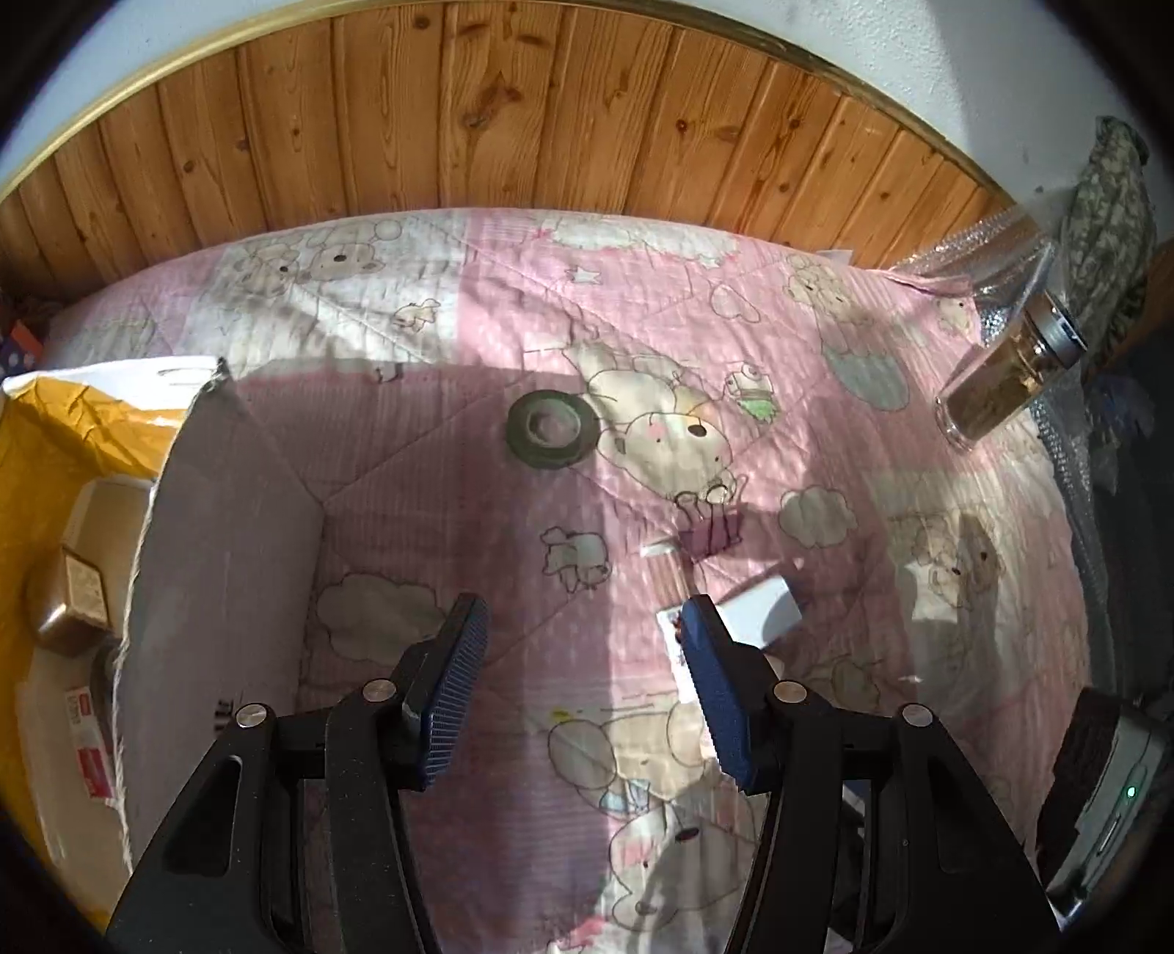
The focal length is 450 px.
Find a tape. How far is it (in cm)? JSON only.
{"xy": [552, 428], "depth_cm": 25.7}
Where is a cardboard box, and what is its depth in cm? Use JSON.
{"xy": [221, 558], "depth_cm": 11.1}
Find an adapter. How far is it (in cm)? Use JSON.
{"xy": [764, 621], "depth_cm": 20.6}
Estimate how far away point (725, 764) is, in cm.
7.4
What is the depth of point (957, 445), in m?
0.33
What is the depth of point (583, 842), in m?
0.16
